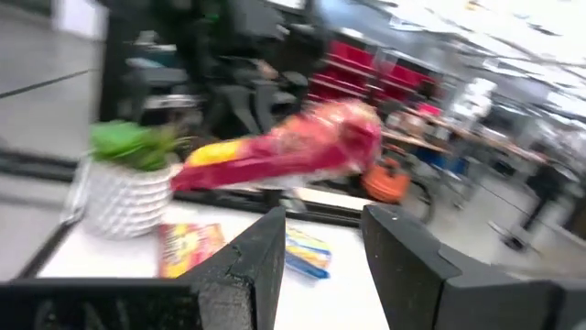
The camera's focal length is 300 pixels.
Q1. How far from the camera would you say the spot at pixel (227, 105) is?
A1. The spot at pixel (227, 105) sits about 0.26 m away.

Q2. How far from the camera would you say the spot at pixel (416, 51) is?
A2. The spot at pixel (416, 51) sits about 4.61 m away.

Q3. How far from the camera would you say the spot at pixel (455, 89) is?
A3. The spot at pixel (455, 89) sits about 4.52 m away.

Q4. How far from the camera would you say the spot at pixel (569, 197) is?
A4. The spot at pixel (569, 197) sits about 4.17 m away.

Q5. How far from the camera would you say the spot at pixel (284, 198) is?
A5. The spot at pixel (284, 198) sits about 0.74 m away.

Q6. How far from the camera would you say the spot at pixel (526, 20) is?
A6. The spot at pixel (526, 20) sits about 4.17 m away.

